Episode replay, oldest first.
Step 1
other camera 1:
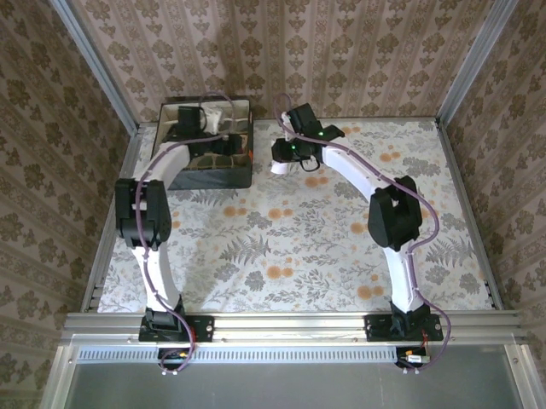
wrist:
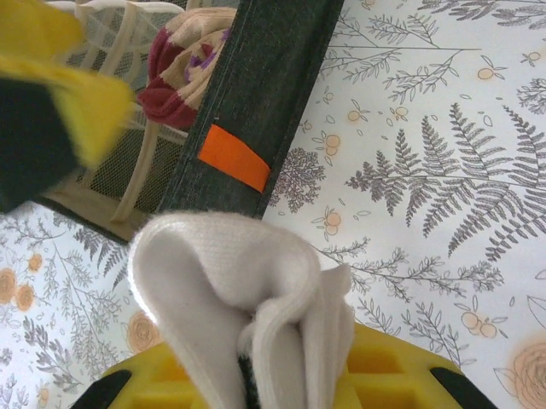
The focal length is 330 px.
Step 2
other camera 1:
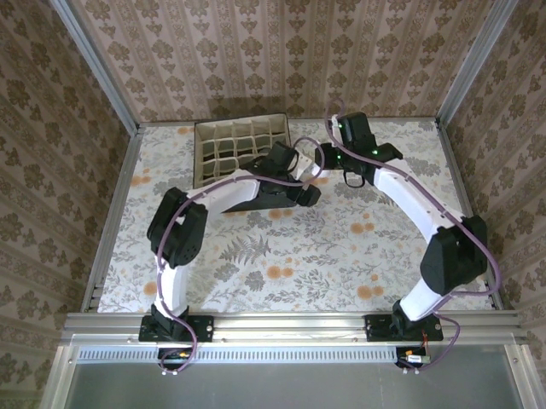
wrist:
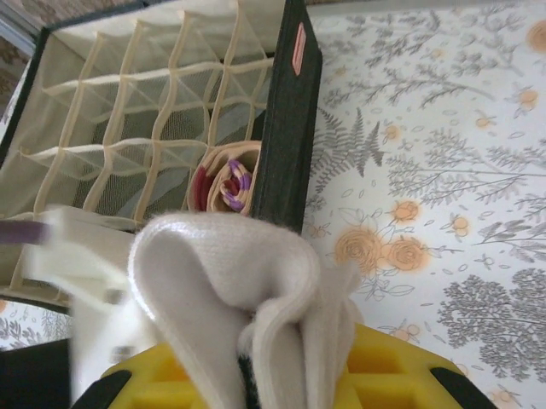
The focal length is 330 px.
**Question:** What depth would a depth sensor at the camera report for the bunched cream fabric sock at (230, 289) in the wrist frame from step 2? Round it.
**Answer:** It's roughly 6 cm from the lens.

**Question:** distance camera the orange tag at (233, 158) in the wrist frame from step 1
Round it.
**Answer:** Around 20 cm.

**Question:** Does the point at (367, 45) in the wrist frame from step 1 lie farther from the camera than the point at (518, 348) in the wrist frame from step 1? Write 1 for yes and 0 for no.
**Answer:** 1

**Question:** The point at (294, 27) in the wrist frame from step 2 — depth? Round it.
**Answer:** I'd estimate 29 cm.

